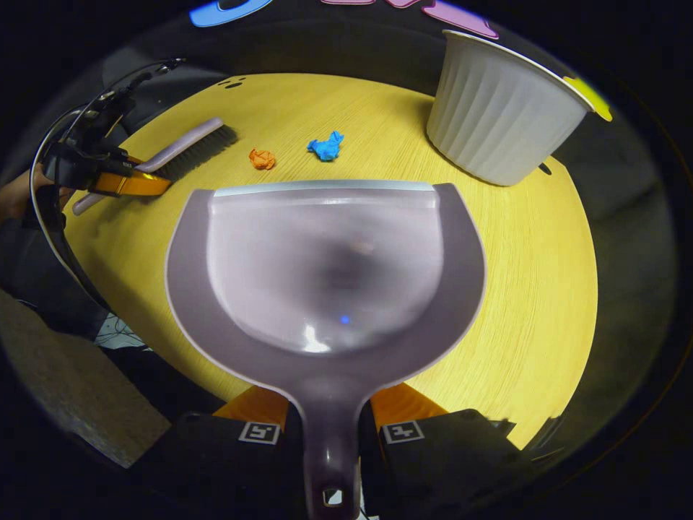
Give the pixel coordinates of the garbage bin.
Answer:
(500, 123)

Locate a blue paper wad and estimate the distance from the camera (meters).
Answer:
(325,146), 0.269 meters

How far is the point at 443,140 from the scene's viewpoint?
0.279m

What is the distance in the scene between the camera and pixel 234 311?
0.149 meters

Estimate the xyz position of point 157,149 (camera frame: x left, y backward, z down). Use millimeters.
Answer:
(396, -312, -277)

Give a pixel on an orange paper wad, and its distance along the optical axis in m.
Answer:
[261, 158], 0.264 m

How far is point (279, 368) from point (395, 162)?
1.001 feet

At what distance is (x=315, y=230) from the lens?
172 mm

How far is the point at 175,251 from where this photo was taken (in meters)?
0.127

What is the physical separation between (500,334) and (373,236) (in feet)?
0.631

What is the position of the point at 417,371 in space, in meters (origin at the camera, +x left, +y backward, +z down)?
(-0.039, -0.107, 0.067)

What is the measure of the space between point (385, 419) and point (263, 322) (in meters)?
0.108

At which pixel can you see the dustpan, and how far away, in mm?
(327, 274), 165 mm

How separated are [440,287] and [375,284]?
0.049m

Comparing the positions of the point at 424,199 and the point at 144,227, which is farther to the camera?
the point at 144,227

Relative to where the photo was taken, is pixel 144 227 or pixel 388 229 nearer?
pixel 388 229

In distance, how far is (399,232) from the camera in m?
0.176

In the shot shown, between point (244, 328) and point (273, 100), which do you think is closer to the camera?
point (244, 328)

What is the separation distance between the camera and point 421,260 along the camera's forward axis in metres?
0.171

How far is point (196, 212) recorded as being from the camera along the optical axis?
153mm

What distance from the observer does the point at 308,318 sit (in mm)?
155
